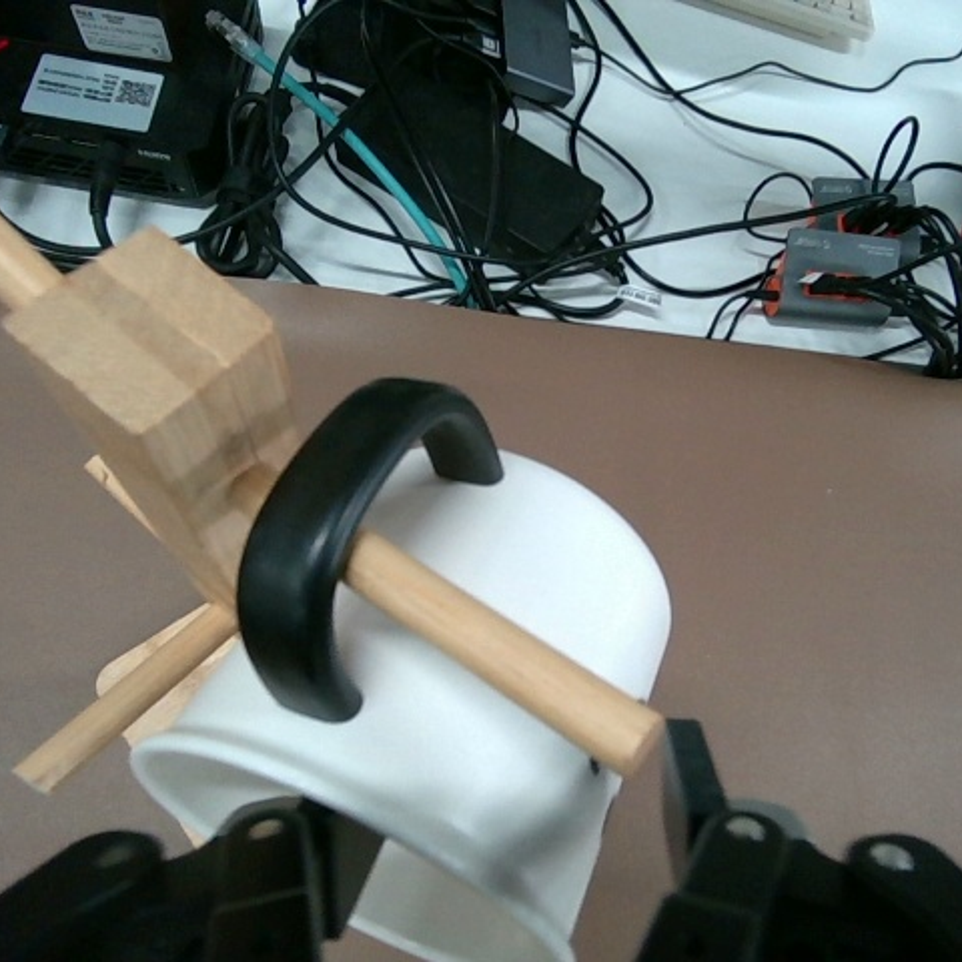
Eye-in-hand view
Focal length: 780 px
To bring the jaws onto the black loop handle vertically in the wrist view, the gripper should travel 0.060 m up.
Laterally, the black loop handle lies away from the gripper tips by 0.027 m to the left.
